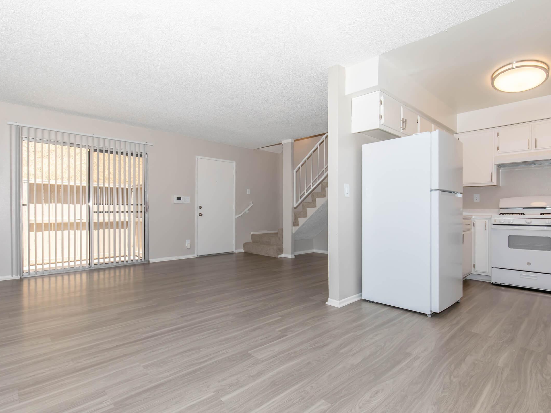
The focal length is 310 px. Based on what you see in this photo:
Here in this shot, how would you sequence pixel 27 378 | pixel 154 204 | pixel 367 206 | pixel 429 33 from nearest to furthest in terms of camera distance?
pixel 27 378, pixel 429 33, pixel 367 206, pixel 154 204

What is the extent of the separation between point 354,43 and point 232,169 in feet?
15.0

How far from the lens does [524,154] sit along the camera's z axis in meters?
4.10

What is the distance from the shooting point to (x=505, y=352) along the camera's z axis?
210 centimetres

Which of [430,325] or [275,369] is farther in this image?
[430,325]

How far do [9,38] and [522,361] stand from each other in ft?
15.2

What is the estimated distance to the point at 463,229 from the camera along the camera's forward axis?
3.98m

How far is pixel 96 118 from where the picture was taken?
16.4 feet

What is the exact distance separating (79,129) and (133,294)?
9.91 ft

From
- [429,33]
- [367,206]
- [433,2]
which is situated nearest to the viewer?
[433,2]

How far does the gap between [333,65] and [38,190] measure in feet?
14.7

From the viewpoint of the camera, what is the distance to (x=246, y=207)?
23.6ft

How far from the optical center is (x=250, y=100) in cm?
419

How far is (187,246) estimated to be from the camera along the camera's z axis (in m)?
6.18

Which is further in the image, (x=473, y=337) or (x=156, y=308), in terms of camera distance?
(x=156, y=308)

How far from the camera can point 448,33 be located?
263cm

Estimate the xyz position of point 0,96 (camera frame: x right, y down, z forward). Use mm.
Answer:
(-3633, -1455, 4021)

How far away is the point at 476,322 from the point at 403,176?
142 cm

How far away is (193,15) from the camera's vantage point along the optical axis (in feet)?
7.70

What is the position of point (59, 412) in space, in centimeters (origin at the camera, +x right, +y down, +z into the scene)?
(-104, 100, 148)

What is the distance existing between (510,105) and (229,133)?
4494mm

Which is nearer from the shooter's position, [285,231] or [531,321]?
[531,321]

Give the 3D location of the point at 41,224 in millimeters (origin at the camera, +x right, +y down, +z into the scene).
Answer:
(-3466, 262, 4518)
